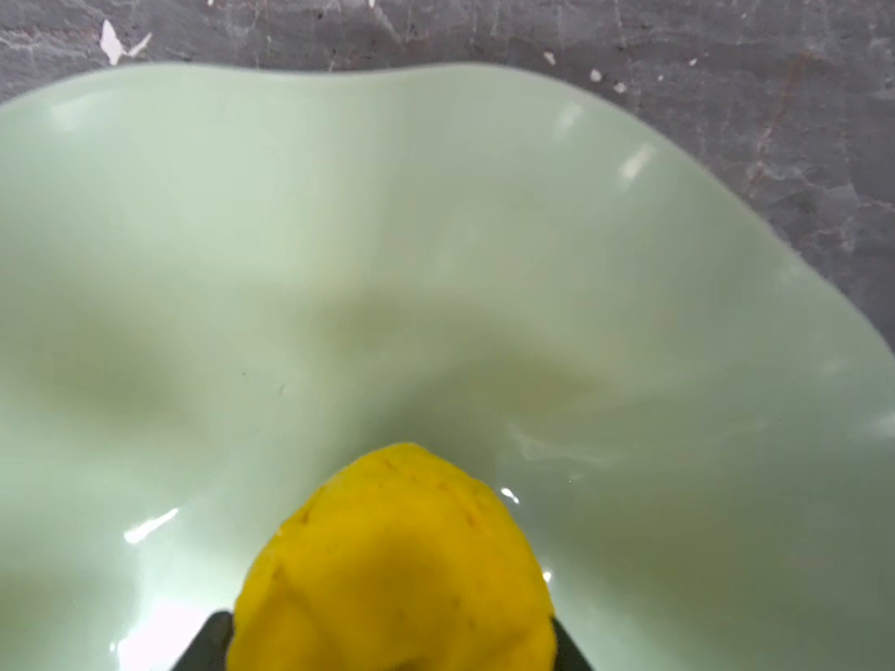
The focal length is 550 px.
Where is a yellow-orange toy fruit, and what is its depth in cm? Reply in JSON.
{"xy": [392, 603], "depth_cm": 7.8}
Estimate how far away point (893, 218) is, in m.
0.156
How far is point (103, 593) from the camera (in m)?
0.122
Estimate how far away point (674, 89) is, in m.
0.148
